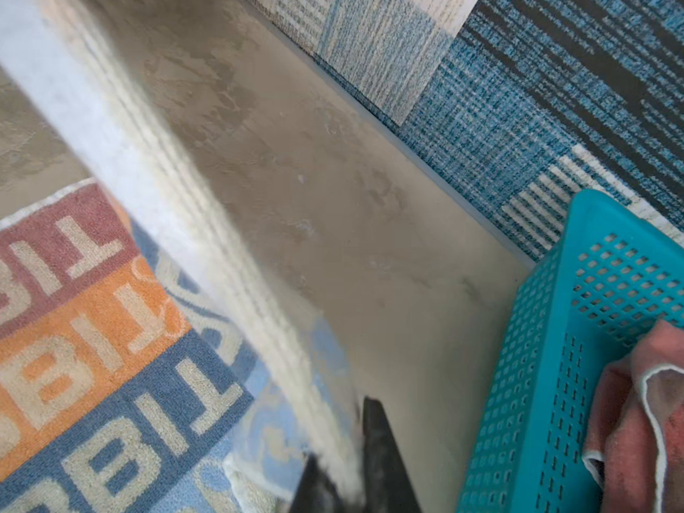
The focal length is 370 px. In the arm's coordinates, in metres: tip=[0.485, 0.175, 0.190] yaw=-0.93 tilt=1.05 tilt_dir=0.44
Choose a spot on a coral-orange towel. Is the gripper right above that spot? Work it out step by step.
Coral-orange towel: pixel (655, 452)
Spot straight below the gripper: (351, 429)
Gap right in the image ≈ 0.258 m
Gap up in the image ≈ -0.003 m
Image right, in the arm's axes = (cos(yaw), sin(yaw)) = (cos(-0.93), sin(-0.93)) = (0.598, -0.802)
Image up, in the arm's axes = (-sin(yaw), cos(yaw)) = (0.802, 0.598)
Move = gap right × image right + gap up × image up = 0.258 × (0.598, -0.802) + (-0.003) × (0.802, 0.598) = (0.152, -0.209) m
Target = tip + move = (0.485, 0.175) + (0.152, -0.209) = (0.637, -0.034) m
Distance to move = √(0.152² + (-0.209)²) = 0.258 m
Lined up (within 0.02 m)? 0.258 ≥ 0.02, so no
